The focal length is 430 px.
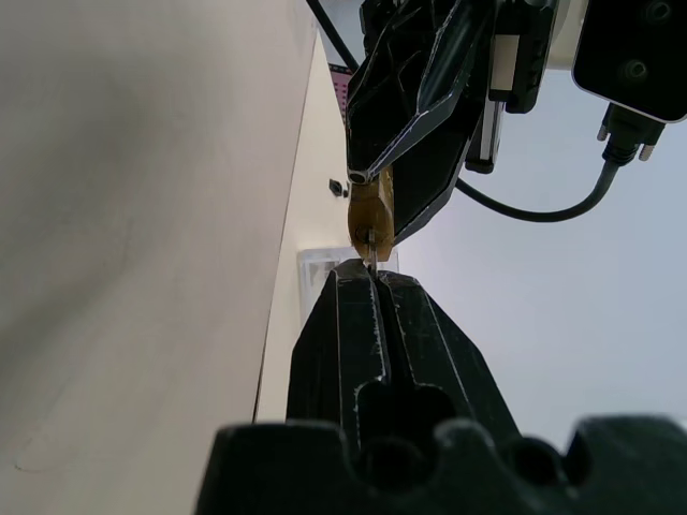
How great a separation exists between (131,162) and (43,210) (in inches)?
2.24

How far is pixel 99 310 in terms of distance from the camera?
7.00 inches

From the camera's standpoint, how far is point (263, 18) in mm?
393

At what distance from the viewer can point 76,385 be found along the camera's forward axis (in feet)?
0.541

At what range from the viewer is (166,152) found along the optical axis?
9.12 inches

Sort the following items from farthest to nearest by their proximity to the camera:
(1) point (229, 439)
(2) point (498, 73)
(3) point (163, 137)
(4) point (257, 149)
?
(4) point (257, 149), (3) point (163, 137), (2) point (498, 73), (1) point (229, 439)

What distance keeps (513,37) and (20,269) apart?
0.176 m

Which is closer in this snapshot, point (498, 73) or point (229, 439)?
point (229, 439)

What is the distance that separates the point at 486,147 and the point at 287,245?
28.0cm

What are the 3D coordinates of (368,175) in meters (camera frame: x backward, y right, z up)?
(-0.091, 0.007, 0.017)

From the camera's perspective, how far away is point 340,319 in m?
0.069

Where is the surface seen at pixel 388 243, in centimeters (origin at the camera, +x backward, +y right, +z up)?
(-9.0, 1.1, 0.3)

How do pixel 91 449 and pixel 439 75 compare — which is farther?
pixel 91 449

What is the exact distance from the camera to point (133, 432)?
0.637 feet

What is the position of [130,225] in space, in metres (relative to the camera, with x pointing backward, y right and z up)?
(-0.200, -0.099, 0.015)

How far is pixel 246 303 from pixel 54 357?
16.8cm

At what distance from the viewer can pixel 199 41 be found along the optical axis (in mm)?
271

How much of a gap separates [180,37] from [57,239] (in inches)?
6.11

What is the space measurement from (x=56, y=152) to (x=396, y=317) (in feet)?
0.515

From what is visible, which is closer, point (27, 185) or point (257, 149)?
point (27, 185)

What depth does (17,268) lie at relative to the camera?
0.143 metres

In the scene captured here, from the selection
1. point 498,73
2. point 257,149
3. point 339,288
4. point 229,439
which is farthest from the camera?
point 257,149

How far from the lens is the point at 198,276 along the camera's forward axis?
0.837 feet
